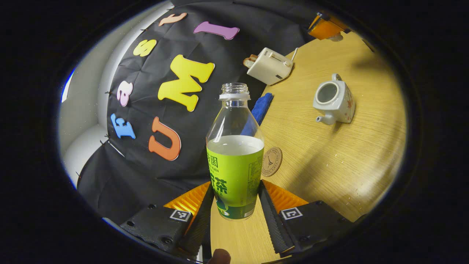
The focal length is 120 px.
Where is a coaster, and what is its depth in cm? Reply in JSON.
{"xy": [272, 156], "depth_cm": 27.6}
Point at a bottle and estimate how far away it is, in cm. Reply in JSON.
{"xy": [235, 138], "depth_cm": 9.9}
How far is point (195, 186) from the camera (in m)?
0.78
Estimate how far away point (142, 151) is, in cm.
69.1
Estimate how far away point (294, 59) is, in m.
0.39
